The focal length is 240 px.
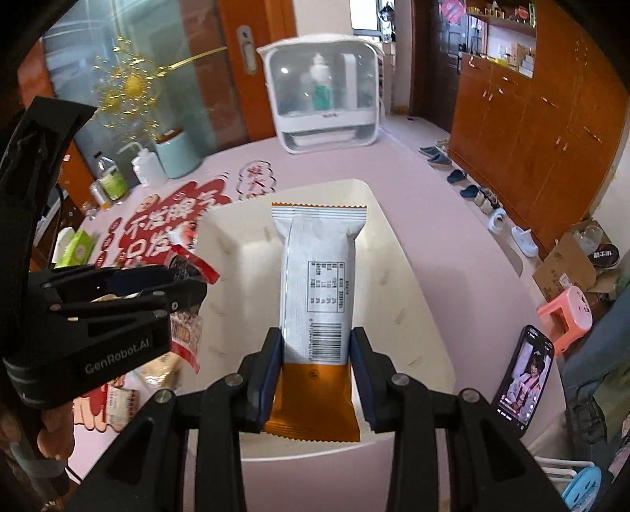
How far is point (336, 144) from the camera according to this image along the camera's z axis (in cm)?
54.3

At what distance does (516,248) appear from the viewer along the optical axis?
119.0 centimetres

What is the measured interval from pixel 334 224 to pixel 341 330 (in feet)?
0.18

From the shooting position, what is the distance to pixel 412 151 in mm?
532

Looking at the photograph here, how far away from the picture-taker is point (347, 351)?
0.367 feet

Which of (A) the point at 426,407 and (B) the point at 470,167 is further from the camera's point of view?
(B) the point at 470,167

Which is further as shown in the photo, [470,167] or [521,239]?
[470,167]

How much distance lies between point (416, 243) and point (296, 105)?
407 mm

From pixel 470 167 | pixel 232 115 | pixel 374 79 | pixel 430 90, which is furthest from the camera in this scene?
pixel 430 90

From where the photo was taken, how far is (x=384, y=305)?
303mm

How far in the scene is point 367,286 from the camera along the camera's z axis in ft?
1.06

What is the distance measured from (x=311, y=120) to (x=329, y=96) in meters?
0.08

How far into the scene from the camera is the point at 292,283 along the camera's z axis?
0.12m

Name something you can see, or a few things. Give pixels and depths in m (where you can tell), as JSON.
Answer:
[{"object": "tall silver-and-orange packet", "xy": [317, 284], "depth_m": 0.117}, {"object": "phone", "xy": [524, 382]}]

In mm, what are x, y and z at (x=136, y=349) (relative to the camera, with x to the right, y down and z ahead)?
(-70, 31, 71)

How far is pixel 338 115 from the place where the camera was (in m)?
0.46

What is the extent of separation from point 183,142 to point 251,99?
23.1 cm

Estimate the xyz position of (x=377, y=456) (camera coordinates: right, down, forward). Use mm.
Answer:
(68, 202, 199)
